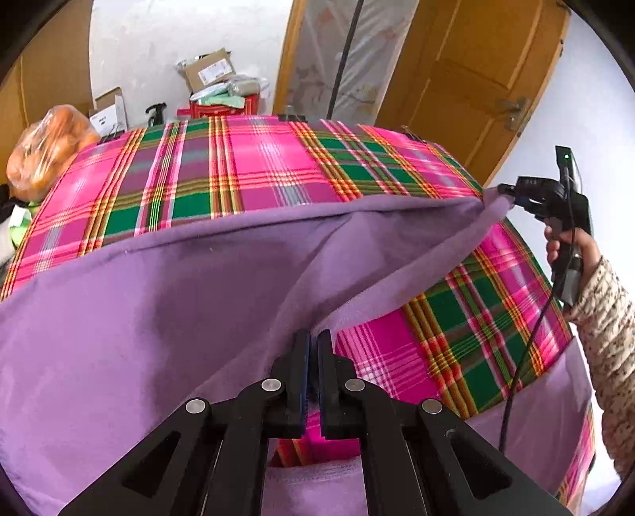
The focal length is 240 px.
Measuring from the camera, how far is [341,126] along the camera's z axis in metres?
0.381

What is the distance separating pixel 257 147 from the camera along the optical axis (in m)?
0.280

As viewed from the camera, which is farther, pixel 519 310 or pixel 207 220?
pixel 519 310

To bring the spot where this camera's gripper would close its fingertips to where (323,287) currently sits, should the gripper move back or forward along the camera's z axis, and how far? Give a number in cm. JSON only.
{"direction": "forward", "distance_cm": 3.1}

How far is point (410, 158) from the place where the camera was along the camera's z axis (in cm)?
36.1

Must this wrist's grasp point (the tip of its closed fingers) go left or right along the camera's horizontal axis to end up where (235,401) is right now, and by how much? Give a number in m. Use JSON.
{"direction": "left", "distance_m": 0.026}

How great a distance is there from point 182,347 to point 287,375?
0.082m

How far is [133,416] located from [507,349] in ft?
1.020

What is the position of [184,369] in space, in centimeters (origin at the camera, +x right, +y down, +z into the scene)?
(-7.8, 5.7, 12.1)

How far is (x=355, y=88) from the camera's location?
4.256ft

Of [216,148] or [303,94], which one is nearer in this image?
[216,148]

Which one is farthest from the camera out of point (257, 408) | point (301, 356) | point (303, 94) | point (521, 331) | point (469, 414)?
point (303, 94)

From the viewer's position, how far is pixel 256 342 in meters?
0.135

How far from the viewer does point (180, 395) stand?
0.112 meters

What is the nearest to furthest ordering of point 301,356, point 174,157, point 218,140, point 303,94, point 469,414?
point 301,356, point 469,414, point 174,157, point 218,140, point 303,94

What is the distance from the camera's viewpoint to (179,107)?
838 mm

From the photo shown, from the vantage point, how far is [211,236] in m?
0.178

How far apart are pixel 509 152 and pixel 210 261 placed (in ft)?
3.710

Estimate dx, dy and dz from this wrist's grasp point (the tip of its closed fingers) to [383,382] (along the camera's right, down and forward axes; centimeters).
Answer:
(4.4, 3.8, 1.6)

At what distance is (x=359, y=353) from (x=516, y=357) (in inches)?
7.06

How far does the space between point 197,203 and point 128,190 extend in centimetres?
9.8

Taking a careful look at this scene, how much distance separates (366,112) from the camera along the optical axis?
4.867ft

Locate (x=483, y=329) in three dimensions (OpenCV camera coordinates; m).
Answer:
(0.159, 0.054, 0.188)

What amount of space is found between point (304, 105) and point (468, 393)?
164.4 cm

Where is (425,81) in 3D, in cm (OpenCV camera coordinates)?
(63.0, -110.3, 98.4)

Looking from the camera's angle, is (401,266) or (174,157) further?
(174,157)

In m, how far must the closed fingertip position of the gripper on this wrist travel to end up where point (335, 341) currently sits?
0.027
